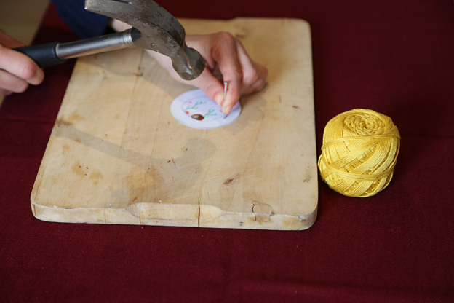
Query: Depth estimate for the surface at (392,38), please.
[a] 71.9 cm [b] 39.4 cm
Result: a
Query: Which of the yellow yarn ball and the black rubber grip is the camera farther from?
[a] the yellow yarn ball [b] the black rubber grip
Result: b
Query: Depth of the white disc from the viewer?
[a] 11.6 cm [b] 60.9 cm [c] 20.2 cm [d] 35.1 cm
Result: b
